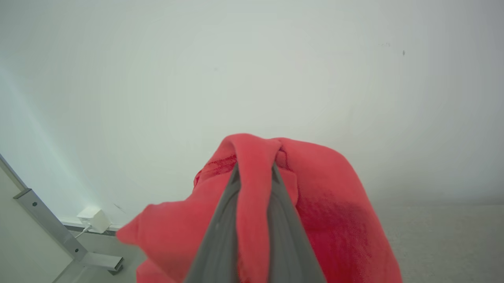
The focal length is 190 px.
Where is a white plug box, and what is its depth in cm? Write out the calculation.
Position in the image: (94, 219)
Endpoints: (85, 209), (105, 230)
Apparent size = sqrt((105 - 85)**2 + (230 - 209)**2) = 29 px
Physical size ~ 11.5 cm
Depth = focal length * physical size / apparent size = 190 * 11.5 / 29 = 75.3 cm
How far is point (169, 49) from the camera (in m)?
0.414
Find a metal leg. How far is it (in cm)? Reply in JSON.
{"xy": [59, 231], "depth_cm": 57.0}
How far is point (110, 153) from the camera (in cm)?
57.7
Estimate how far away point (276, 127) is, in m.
0.427
